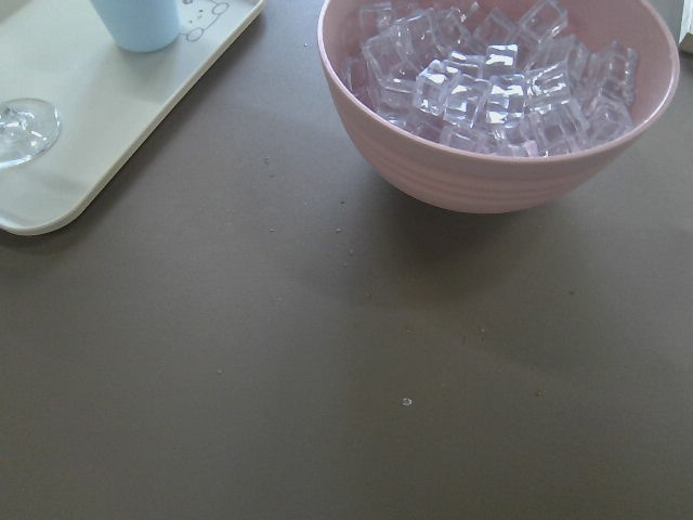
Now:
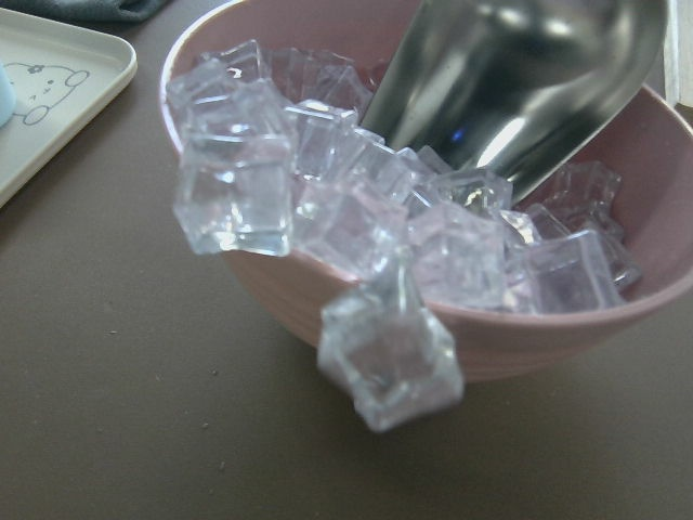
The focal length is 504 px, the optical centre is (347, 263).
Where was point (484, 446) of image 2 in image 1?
[523, 249]
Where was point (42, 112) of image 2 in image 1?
[199, 32]
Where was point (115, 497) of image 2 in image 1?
[286, 265]
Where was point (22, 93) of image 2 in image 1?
[181, 19]
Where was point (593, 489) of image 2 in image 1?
[595, 275]
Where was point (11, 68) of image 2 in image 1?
[169, 0]
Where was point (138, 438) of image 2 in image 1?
[296, 235]
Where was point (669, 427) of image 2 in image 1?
[651, 245]
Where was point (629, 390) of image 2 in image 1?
[625, 222]
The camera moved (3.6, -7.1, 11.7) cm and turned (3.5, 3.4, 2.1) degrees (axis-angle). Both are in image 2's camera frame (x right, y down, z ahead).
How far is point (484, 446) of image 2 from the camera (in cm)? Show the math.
Match in image 1: (523, 249)
Lens distortion: small
Without the rotation = (523, 249) rotated by (-3.5, -3.4, -2.1) degrees = (490, 274)
Shift in y = 274 - 446 = -172 px
Pixels from centre = 274 - 263 = 11 px
Depth = (focal length * move down - pixels from centre * move ahead) / shift = (504 * (-7.1) - 11 * 11.7) / (-172) = (-3578.4 - 128.7) / (-172) = -3707.1 / (-172) = 21.6 cm
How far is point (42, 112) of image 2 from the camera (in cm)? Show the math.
Match in image 1: (199, 32)
Lens distortion: small
Without the rotation = (199, 32) rotated by (-3.5, -3.4, -2.1) degrees = (162, 70)
Shift in x = 162 - 42 = 120 px
Pixels from centre = 162 - 347 = -185 px
Depth = (focal length * move right - pixels from centre * move ahead) / shift = (504 * 3.6 - (-185) * 11.7) / 120 = (1814.4 - (-2164.5)) / 120 = 3978.9 / 120 = 33.2 cm
